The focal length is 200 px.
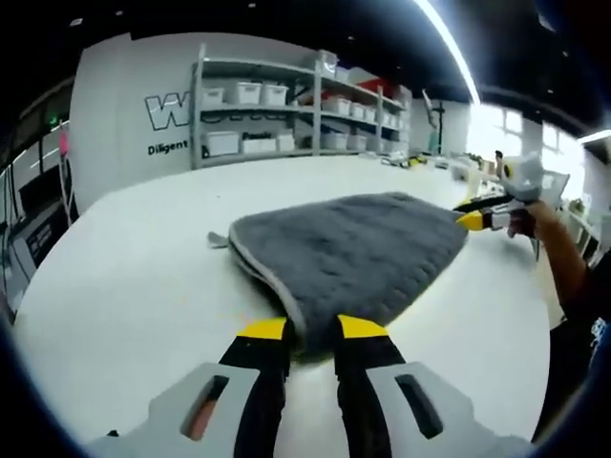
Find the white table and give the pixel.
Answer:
[123, 286]

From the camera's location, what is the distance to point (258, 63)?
1635 mm

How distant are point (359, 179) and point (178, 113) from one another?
247.8cm

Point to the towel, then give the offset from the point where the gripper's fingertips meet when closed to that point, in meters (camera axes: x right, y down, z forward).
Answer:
(349, 253), offset (0.039, -0.028, 0.057)

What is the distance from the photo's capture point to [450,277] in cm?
18.4

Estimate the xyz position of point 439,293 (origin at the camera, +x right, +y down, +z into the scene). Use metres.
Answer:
(0.128, 0.064, 0.163)

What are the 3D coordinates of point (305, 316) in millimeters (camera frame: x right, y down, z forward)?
(-2, 51, 111)

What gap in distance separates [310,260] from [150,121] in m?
2.710

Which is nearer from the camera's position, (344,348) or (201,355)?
(344,348)

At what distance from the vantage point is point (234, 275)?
189mm

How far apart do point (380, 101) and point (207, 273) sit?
12.607 feet

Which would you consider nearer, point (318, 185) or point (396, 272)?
point (396, 272)

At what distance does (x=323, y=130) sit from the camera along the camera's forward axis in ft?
10.880

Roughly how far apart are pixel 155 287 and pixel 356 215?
0.251m

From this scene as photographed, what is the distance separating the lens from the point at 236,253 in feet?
0.608

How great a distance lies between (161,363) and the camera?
0.089m

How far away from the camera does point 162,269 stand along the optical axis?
0.604 feet

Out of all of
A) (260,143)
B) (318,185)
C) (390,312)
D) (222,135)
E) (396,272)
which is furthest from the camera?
(260,143)

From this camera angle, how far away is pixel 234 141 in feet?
6.953
